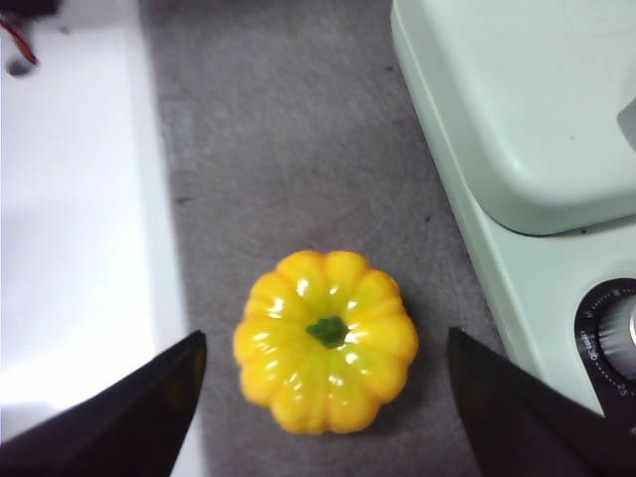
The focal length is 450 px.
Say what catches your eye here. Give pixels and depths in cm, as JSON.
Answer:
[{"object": "pumpkin", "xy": [325, 340], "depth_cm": 18.2}, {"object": "pale strip", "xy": [80, 249], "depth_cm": 25.2}]

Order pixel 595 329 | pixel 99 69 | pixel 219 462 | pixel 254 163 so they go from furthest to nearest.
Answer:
1. pixel 99 69
2. pixel 254 163
3. pixel 219 462
4. pixel 595 329

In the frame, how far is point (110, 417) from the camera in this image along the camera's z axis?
0.079 m

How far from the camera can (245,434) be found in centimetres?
21.7

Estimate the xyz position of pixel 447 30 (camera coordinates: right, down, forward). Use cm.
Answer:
(5.3, -9.1, 19.8)

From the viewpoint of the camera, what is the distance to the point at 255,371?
17.7 cm

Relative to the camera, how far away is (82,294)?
0.797 feet

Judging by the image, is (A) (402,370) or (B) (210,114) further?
(B) (210,114)

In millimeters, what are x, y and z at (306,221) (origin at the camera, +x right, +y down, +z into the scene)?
(-11, -9, 259)

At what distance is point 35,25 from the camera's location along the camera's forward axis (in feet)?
1.035

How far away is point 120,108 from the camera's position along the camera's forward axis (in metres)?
0.288

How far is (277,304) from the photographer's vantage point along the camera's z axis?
18.8 centimetres

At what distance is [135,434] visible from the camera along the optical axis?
0.281 feet

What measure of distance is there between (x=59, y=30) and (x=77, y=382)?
0.242 metres

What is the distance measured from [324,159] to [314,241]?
0.055m

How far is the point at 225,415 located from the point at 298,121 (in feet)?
0.578

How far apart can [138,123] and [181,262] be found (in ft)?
0.328

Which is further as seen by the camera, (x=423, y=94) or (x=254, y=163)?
(x=254, y=163)
